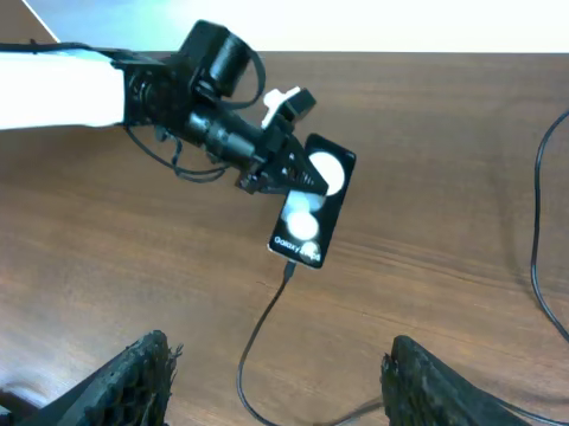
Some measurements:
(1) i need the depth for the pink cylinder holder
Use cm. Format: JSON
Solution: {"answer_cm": null}
